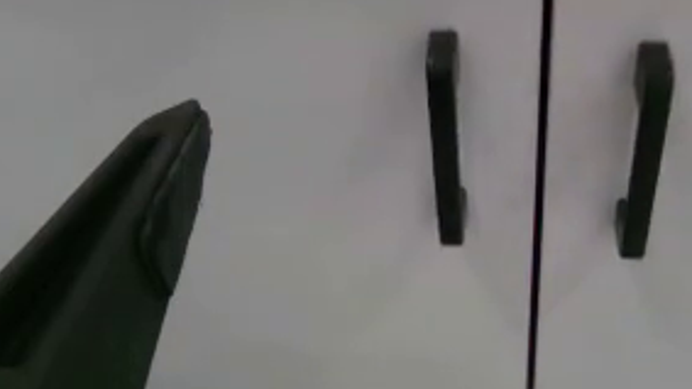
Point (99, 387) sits 4 inches from the camera.
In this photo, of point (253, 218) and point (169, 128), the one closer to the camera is point (169, 128).
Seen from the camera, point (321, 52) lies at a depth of 13 inches.
